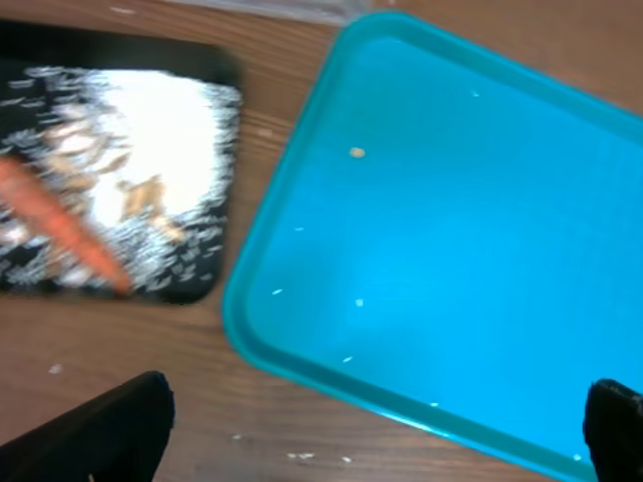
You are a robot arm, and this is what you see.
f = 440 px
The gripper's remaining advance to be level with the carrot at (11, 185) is twenty centimetres.
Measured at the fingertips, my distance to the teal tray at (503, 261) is twenty-eight centimetres.
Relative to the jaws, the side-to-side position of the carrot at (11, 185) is twenty-four centimetres left.
